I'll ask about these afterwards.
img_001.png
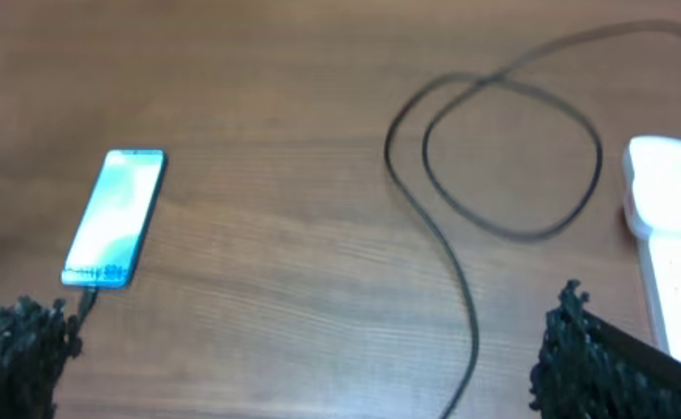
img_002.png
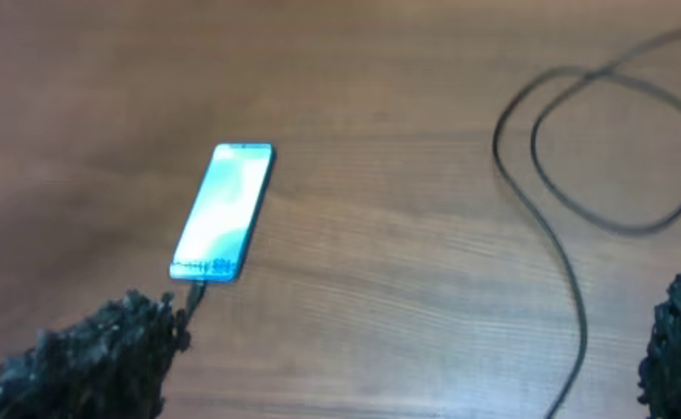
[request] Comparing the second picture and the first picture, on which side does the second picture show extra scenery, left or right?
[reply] Left.
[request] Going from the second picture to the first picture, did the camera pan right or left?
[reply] Right.
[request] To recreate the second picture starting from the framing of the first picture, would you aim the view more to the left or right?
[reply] Left.
